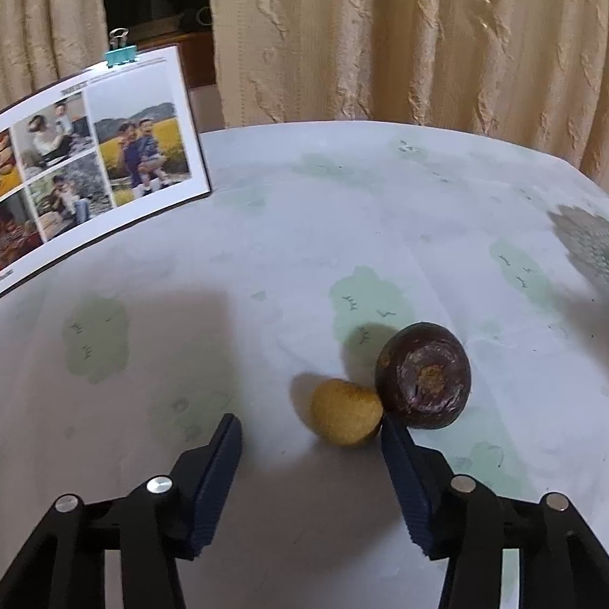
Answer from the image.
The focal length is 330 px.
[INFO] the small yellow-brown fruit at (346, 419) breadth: 2.7 centimetres
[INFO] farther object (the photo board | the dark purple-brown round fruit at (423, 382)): The photo board
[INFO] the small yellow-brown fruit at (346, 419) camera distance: 11.4 centimetres
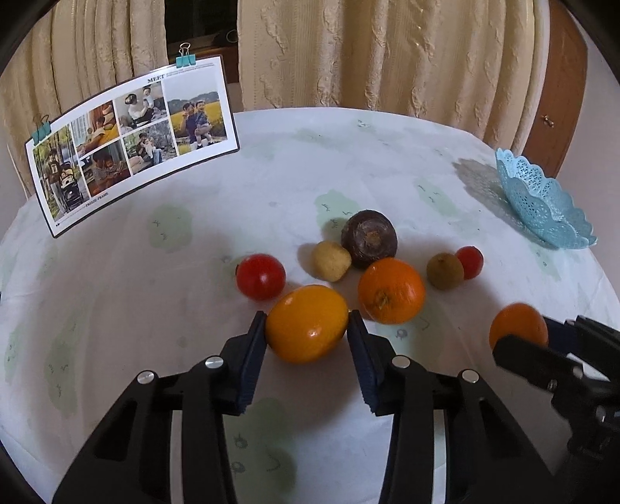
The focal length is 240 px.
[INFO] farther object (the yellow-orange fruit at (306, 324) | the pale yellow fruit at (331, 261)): The pale yellow fruit
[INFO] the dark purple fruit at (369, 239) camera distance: 15.8 centimetres
